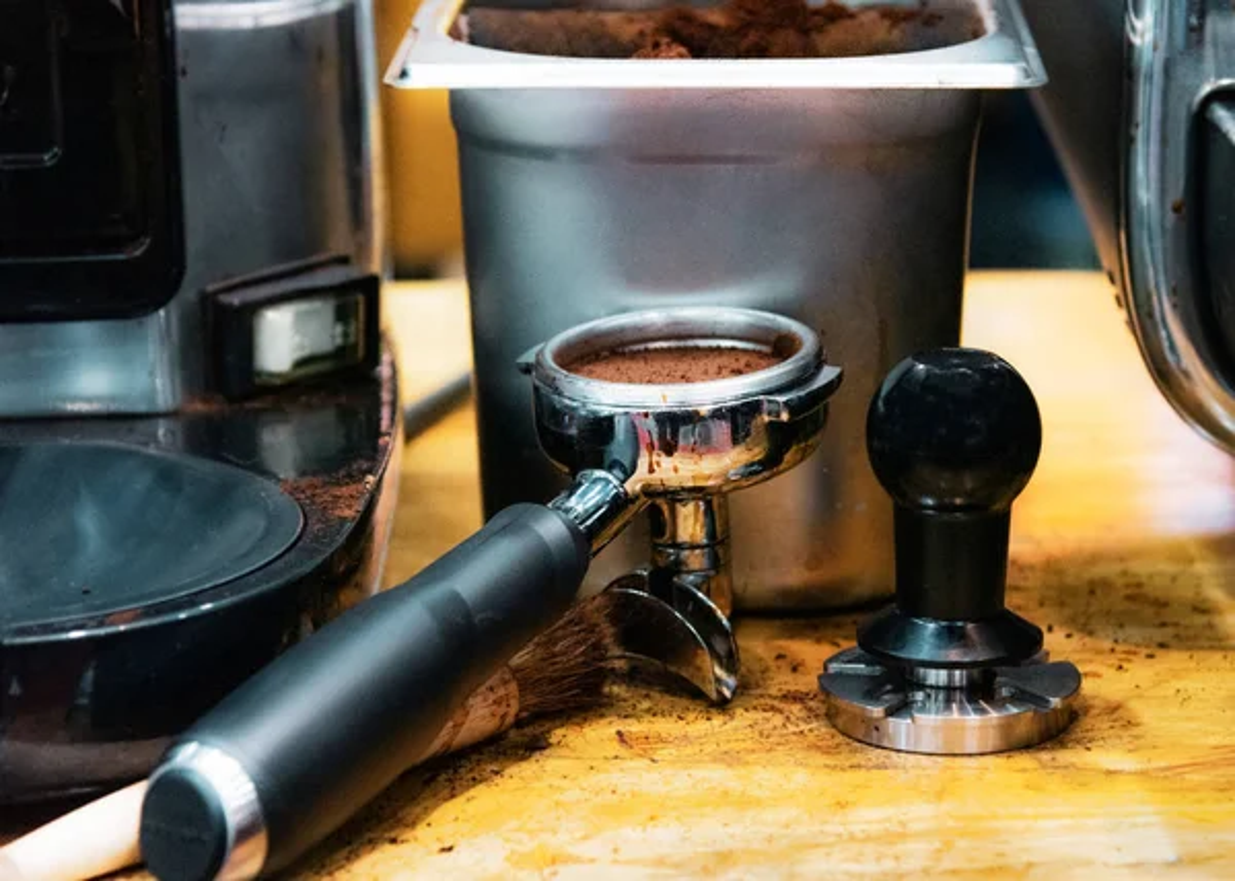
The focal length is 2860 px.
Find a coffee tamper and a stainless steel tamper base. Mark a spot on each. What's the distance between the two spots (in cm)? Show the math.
Coffee tamper: at (951, 571), depth ~ 65.2 cm
Stainless steel tamper base: at (949, 705), depth ~ 65.3 cm
Gap across the image ~ 3.1 cm
Depth gap = 65.3 - 65.2 = 0.1 cm
Straight-line distance = sqrt(gap across the image**2 + depth gap**2) = sqrt(3.1**2 + 0.1**2) = 3.1 cm
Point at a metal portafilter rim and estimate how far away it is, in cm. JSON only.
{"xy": [678, 336], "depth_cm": 70.1}
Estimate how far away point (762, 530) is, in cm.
72.0
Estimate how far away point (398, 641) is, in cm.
59.2
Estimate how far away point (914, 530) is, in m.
0.654
